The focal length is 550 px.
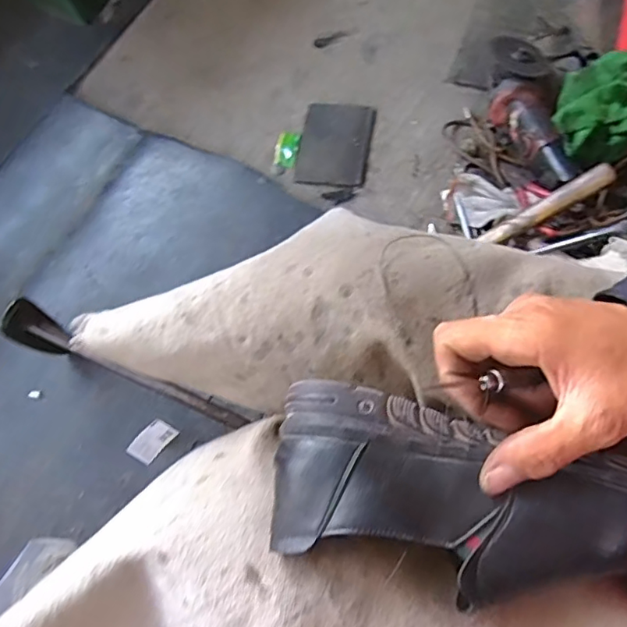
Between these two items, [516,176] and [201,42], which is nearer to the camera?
[516,176]

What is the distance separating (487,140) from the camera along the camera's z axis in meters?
0.83

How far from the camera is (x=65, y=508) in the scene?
0.71m

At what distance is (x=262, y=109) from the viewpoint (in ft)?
3.00

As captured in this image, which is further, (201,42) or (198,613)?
(201,42)

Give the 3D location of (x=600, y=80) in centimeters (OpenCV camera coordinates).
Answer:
(38.9, -31.5, 73.2)

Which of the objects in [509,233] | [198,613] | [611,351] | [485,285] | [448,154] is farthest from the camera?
[448,154]

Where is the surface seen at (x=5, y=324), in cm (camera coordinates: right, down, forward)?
(-36.4, 1.4, 66.8)

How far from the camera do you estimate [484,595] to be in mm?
253

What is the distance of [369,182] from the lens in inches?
33.66

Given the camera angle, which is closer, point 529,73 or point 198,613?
point 198,613

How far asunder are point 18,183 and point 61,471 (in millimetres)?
456

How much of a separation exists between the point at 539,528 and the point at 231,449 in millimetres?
194

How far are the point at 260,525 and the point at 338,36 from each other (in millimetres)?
876

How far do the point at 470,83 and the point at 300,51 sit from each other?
0.29m

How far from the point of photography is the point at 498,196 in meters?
0.78

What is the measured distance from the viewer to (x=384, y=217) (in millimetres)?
843

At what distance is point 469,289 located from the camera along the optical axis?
0.34 meters

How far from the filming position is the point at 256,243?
807 millimetres

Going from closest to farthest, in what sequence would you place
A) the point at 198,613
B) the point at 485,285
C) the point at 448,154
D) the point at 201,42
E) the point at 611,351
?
the point at 611,351, the point at 198,613, the point at 485,285, the point at 448,154, the point at 201,42

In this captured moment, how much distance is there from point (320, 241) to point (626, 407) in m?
0.21

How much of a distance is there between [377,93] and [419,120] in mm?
87

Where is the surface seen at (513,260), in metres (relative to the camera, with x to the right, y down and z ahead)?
(0.131, -0.035, 0.351)
